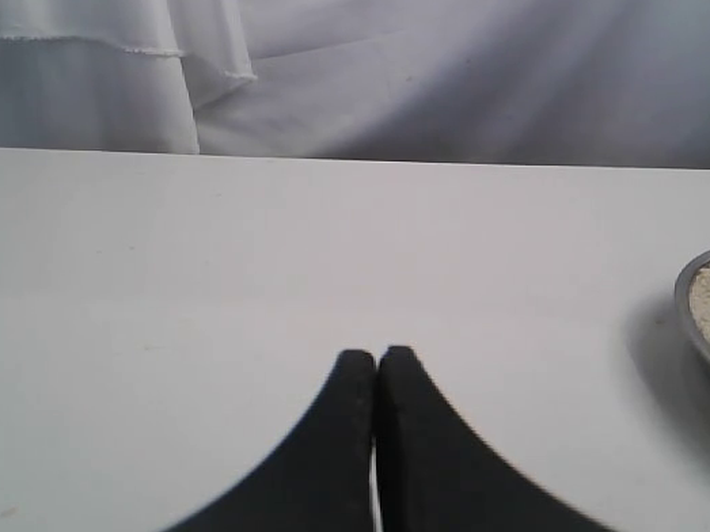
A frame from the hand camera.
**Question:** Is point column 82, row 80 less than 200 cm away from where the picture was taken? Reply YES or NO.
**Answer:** YES

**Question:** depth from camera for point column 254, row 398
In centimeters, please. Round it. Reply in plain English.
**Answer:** Its depth is about 39 cm.

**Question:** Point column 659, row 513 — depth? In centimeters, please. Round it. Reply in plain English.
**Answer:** 32 cm.

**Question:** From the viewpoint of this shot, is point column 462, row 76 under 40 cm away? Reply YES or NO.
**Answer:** NO

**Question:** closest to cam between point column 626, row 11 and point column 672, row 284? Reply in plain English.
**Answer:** Point column 672, row 284 is closer.

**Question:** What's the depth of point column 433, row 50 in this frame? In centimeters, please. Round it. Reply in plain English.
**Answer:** About 78 cm.

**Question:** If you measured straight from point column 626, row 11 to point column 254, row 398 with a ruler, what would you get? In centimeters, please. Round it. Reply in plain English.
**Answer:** About 65 cm, straight-line.

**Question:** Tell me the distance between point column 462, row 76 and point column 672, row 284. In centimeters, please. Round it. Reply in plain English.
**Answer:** Straight line: 41 cm.

